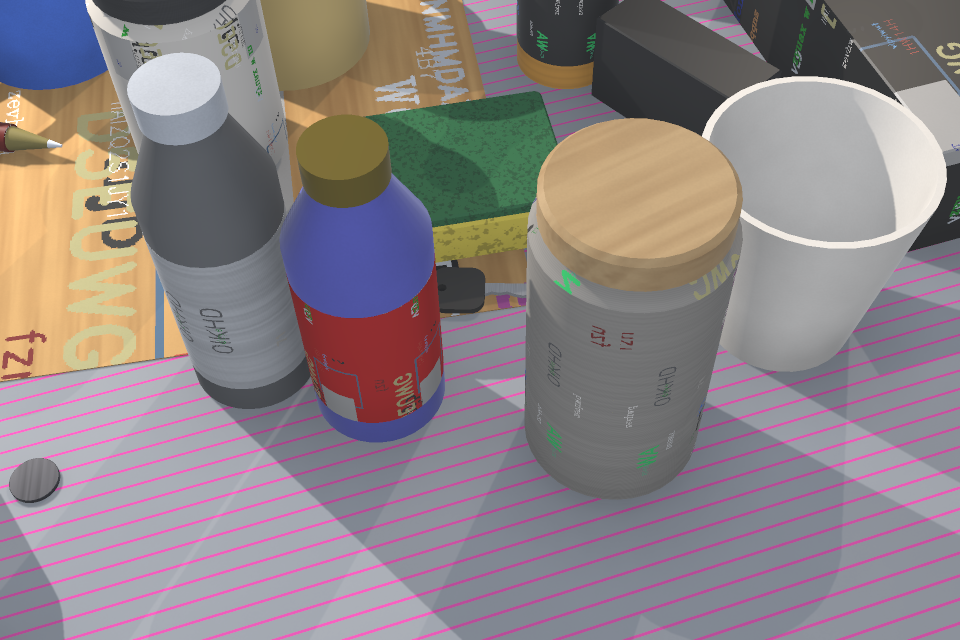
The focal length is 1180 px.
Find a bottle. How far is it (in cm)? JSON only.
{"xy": [363, 284], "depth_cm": 39.7}
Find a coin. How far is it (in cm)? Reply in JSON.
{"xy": [34, 480], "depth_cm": 46.6}
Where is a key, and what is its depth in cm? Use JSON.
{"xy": [470, 289], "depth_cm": 51.7}
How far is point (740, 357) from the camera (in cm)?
49.4
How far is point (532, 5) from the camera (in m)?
0.567
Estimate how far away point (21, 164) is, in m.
0.575
